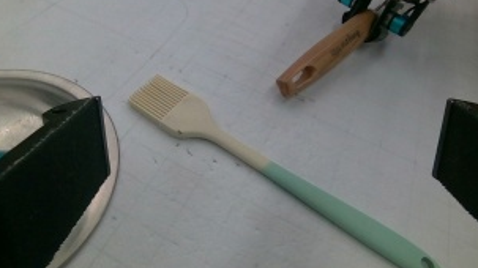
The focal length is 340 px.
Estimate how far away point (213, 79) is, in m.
0.250
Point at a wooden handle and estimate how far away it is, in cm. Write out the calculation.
Pixel: (344, 40)
Edges: (318, 41), (336, 64)
Span in pixels = sqrt((336 - 318)^2 + (64 - 41)^2) = 29 px
True span ≈ 2.2 cm
Distance = focal length * true span / span in pixels = 340 * 2.2 / 29 = 25.8 cm
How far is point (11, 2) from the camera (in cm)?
27.4
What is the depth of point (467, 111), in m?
0.069
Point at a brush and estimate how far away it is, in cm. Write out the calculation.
Pixel: (177, 111)
Edges: (139, 89), (436, 261)
Span in pixels = sqrt((436 - 139)^2 + (261 - 89)^2) = 343 px
True span ≈ 19.8 cm
Distance = focal length * true span / span in pixels = 340 * 19.8 / 343 = 19.6 cm
